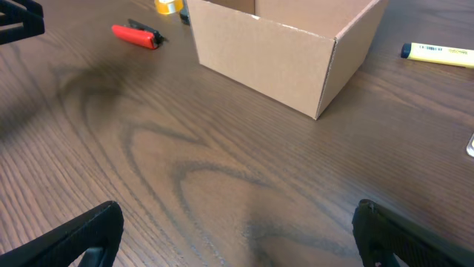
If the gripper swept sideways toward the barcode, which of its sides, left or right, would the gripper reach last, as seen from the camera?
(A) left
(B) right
B
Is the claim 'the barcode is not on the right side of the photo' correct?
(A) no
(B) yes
A
